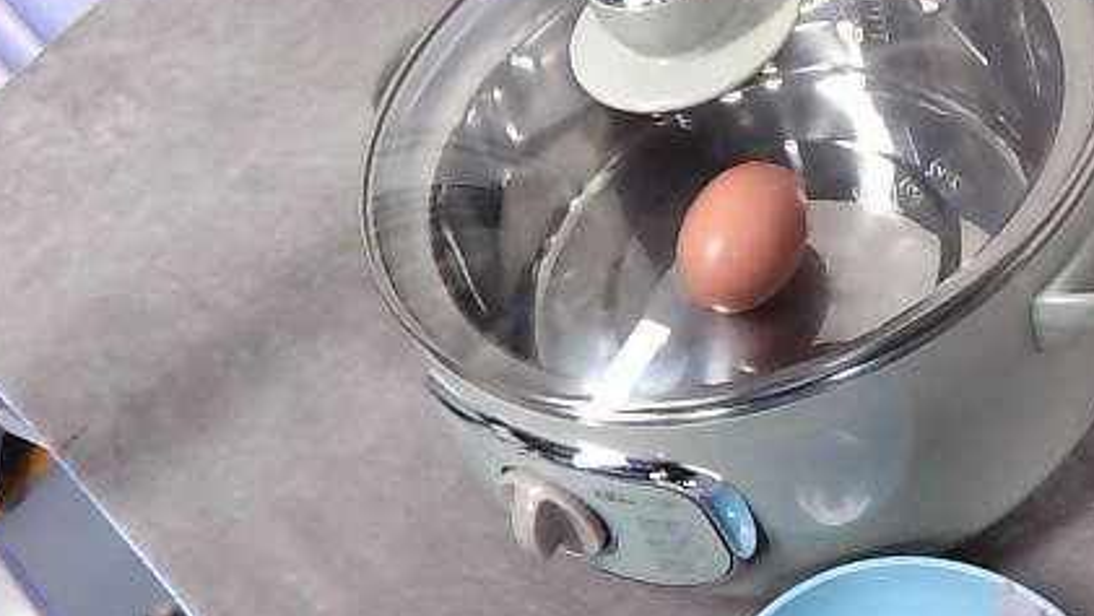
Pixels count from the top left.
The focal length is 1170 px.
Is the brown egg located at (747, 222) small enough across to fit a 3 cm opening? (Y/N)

N.

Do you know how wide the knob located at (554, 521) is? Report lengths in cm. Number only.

3.2

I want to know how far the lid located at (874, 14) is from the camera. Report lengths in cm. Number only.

42.2

